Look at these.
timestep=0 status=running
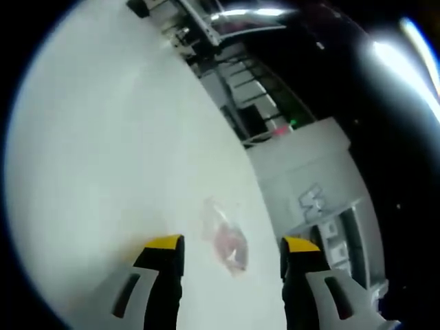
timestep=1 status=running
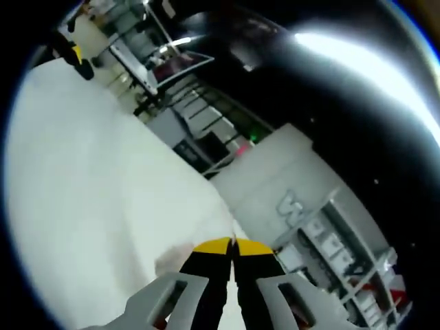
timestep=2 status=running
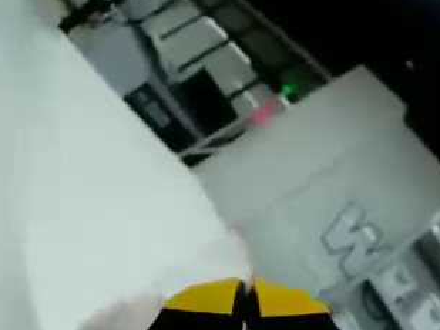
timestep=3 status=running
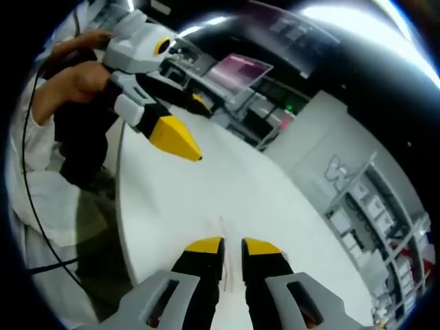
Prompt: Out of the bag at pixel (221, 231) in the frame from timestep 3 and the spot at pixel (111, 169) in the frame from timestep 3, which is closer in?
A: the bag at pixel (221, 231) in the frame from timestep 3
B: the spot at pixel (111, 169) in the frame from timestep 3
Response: A

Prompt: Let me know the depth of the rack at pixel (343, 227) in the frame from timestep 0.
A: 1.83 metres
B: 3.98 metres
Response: A

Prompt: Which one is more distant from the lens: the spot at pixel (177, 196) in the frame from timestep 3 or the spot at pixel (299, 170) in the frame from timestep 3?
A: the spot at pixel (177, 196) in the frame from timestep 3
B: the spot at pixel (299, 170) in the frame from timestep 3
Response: B

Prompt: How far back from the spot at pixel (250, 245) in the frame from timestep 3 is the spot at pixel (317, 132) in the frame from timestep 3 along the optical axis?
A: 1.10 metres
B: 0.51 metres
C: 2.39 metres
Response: C

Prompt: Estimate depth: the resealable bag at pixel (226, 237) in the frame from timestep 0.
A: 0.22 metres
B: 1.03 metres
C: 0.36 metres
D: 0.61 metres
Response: A

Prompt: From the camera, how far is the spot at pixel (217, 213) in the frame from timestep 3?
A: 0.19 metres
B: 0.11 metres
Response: A

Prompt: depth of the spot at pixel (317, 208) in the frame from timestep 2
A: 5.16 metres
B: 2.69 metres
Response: B

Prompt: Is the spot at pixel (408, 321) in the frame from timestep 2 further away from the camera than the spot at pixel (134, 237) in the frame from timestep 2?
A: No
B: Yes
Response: B

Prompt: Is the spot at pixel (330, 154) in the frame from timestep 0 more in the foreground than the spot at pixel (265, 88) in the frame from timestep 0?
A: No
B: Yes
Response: B

